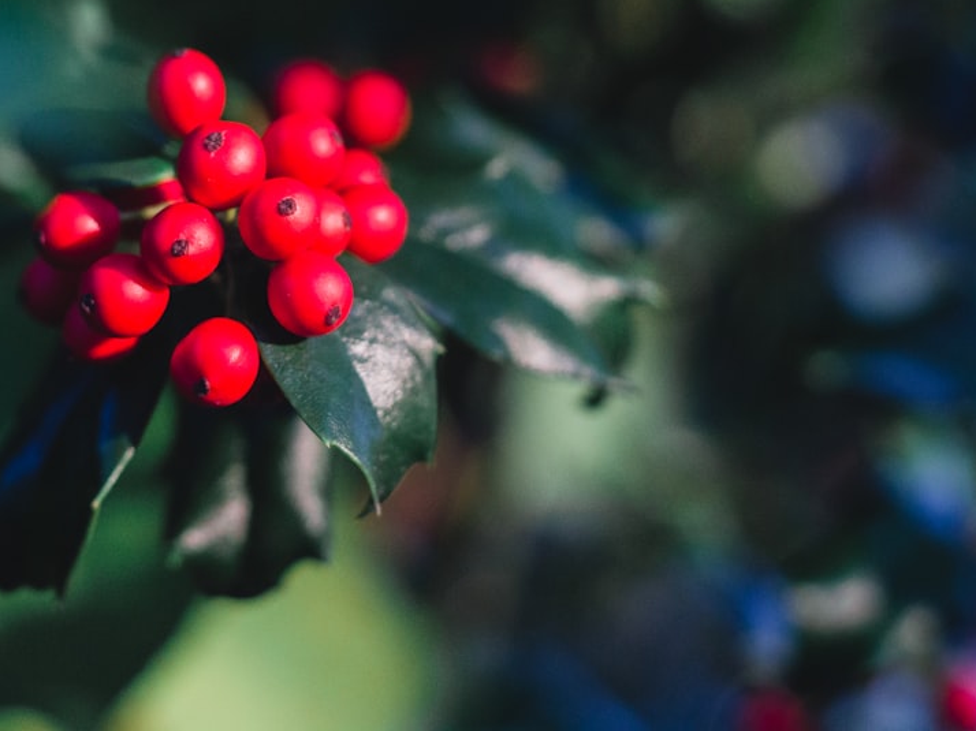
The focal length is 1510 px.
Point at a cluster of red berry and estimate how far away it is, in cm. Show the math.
Pixel: (250, 193)
Opposite edges: (62, 328), (408, 104)
Apparent span = sqrt((408 - 62)^2 + (328 - 104)^2) = 412 px
True span: about 4.0 cm
Depth = focal length * true span / apparent span = 1510 * 4.0 / 412 = 14.7 cm
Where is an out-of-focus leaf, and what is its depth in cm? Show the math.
Pixel: (500, 245)
Opposite edges: (423, 115), (595, 380)
Apparent span = sqrt((595 - 423)^2 + (380 - 115)^2) = 316 px
True span: about 3.7 cm
Depth = focal length * true span / apparent span = 1510 * 3.7 / 316 = 17.7 cm
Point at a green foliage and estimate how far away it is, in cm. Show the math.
Pixel: (367, 380)
Opposite edges: (349, 260), (382, 498)
Apparent span = sqrt((382 - 349)^2 + (498 - 260)^2) = 240 px
True span: about 2.3 cm
Depth = focal length * true span / apparent span = 1510 * 2.3 / 240 = 14.5 cm
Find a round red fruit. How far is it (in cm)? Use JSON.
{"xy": [215, 362], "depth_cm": 14.0}
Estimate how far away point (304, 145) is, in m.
0.151
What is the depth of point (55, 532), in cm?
15.1
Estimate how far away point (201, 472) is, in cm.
16.8
